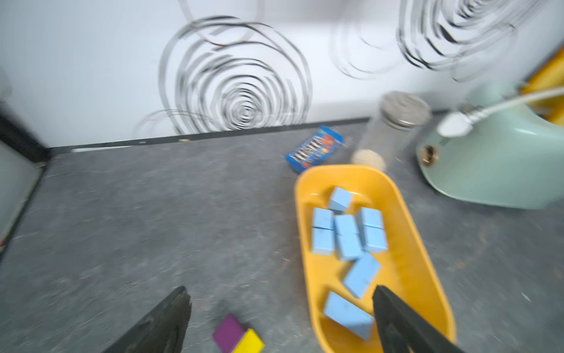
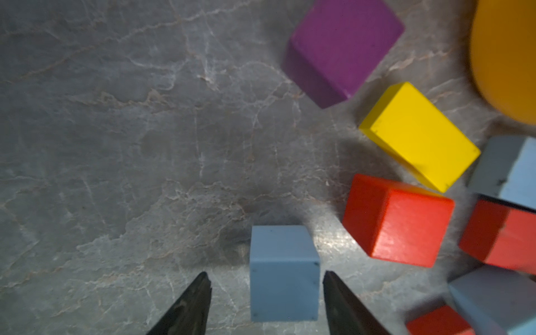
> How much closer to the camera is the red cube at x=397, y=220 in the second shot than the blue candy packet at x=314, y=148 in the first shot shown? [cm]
34.7 centimeters
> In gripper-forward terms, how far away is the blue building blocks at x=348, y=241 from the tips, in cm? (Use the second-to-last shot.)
16.3 centimeters
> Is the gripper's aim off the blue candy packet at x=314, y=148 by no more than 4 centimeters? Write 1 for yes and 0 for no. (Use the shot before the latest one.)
0
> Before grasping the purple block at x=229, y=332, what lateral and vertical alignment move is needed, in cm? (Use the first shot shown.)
Left: 6.2 centimeters; down: 17.4 centimeters
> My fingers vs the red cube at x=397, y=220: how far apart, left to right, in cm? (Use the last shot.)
Right: 5.2 centimeters
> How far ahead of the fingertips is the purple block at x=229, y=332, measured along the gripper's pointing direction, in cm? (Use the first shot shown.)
7.1 centimeters
